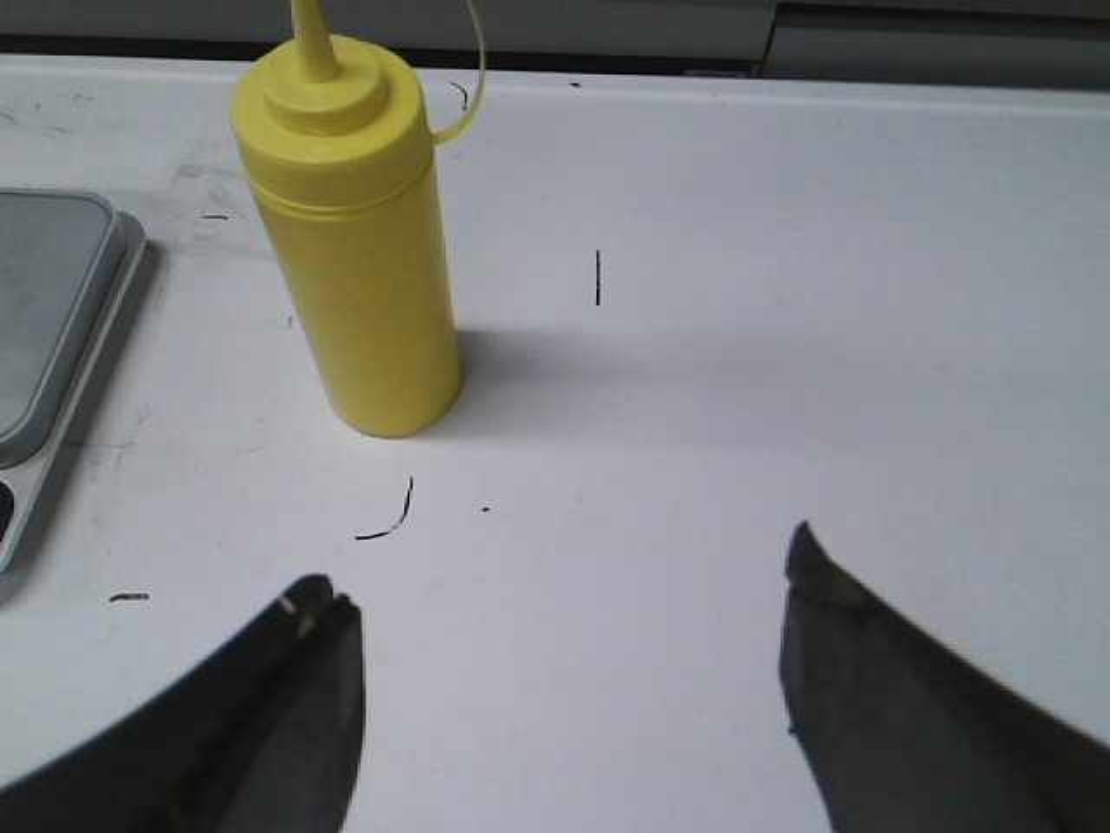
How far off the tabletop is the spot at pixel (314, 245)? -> 13.0 centimeters.
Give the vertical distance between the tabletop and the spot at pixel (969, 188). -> 0.0 centimeters.
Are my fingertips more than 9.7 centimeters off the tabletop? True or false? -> True.
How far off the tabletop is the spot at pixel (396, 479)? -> 0.0 centimeters.
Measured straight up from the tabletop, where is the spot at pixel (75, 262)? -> 3.7 centimeters.
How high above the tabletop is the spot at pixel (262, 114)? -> 16.6 centimeters.
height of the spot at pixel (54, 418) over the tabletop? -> 2.2 centimeters.
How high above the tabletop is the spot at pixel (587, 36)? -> 1.7 centimeters.
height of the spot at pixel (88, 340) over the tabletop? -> 2.1 centimeters.
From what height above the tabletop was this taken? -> 34.3 centimeters.
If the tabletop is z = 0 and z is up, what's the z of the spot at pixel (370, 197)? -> 14.8 centimeters.
